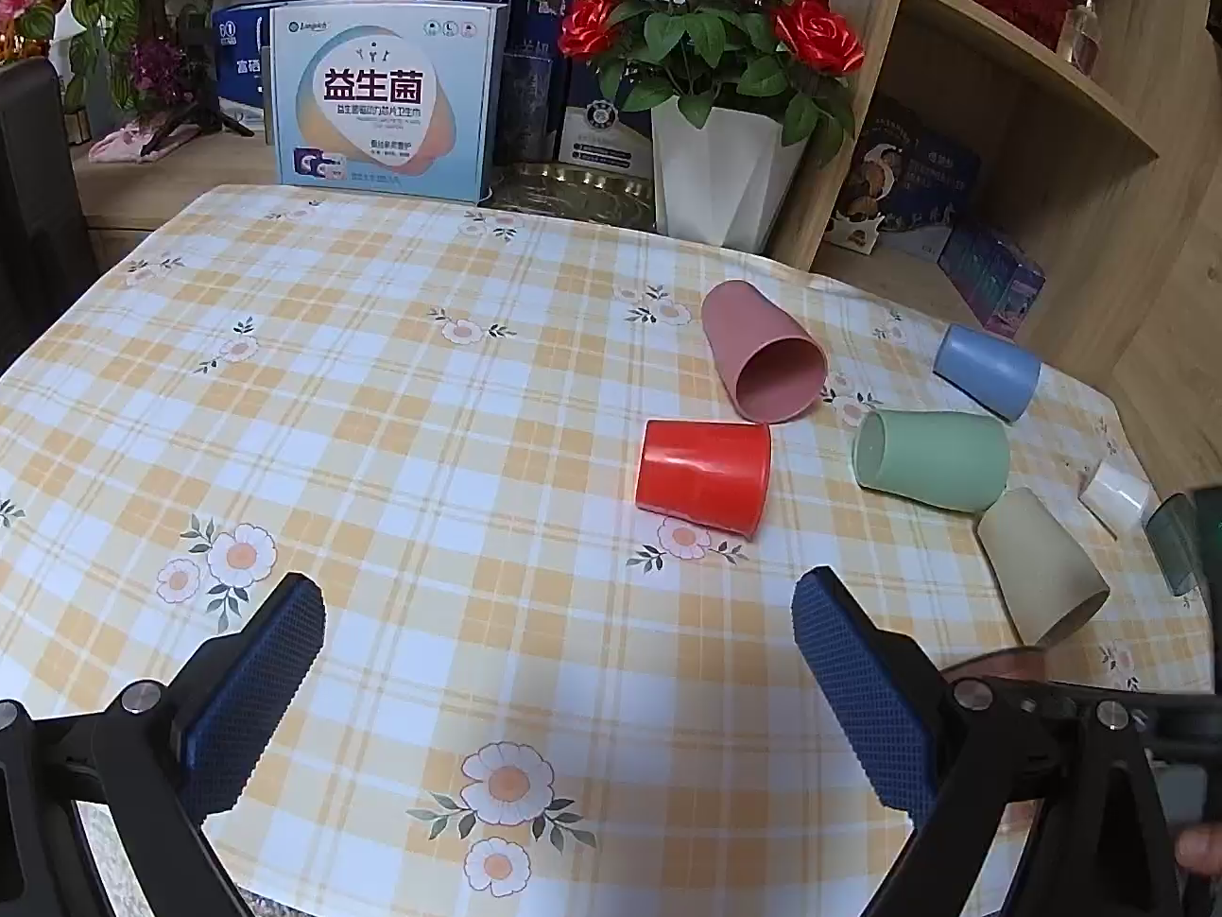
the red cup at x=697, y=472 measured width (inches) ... 2.6
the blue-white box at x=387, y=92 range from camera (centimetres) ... 57.0
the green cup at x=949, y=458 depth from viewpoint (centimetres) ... 32.3
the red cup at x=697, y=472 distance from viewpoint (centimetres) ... 29.3
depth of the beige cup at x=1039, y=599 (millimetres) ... 255
